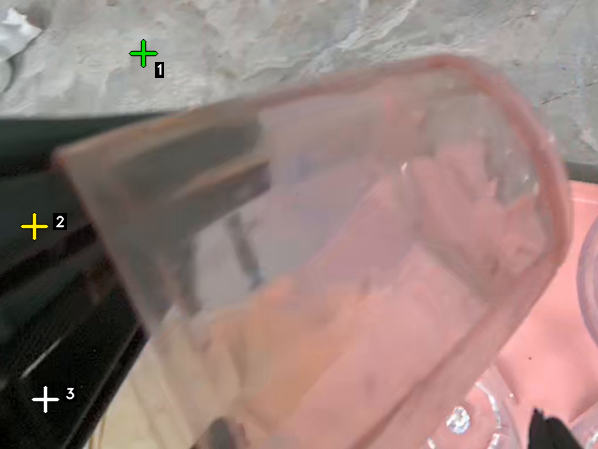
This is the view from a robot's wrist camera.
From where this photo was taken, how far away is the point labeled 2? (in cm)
9.3
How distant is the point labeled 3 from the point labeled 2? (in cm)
4.5
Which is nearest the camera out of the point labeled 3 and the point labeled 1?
point labeled 3
